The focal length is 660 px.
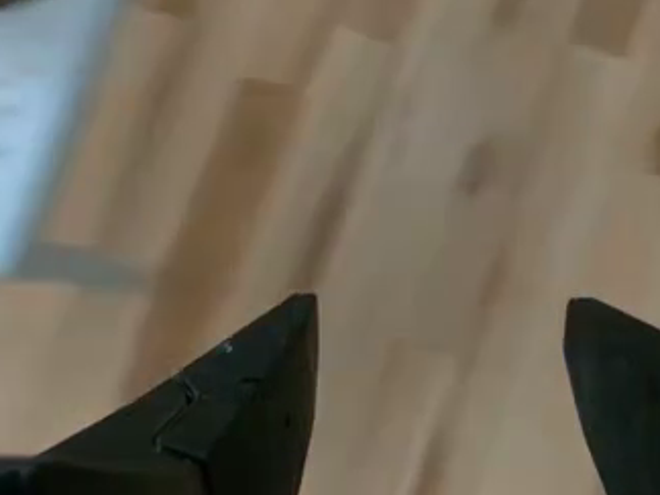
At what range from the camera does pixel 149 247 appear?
1.270ft

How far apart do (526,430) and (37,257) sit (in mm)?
295

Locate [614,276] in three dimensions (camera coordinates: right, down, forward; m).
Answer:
(0.169, 0.017, 0.379)

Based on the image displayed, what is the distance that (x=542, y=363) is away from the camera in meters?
0.375

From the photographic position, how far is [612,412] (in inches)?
3.42

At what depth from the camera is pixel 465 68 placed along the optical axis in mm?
394

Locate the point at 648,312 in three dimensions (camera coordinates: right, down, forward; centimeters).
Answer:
(18.9, 3.9, 37.7)

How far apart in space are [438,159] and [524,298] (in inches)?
3.78

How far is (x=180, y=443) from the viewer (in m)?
0.063

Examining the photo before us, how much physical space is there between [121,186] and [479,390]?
0.237 metres

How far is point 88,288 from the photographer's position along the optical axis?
38.5 cm

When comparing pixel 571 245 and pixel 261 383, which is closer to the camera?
pixel 261 383

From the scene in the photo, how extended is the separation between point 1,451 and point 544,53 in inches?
15.26

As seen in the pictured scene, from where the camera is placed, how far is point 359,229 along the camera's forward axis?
1.265 ft

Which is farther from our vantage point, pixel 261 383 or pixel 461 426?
pixel 461 426

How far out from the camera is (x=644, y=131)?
0.388 m

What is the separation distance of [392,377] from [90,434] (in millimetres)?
320

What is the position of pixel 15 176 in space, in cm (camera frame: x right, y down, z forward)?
(-10.7, -2.5, 23.3)

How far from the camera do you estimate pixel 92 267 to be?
1.267 feet

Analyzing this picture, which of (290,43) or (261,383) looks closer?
(261,383)

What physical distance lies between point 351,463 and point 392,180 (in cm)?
16.3
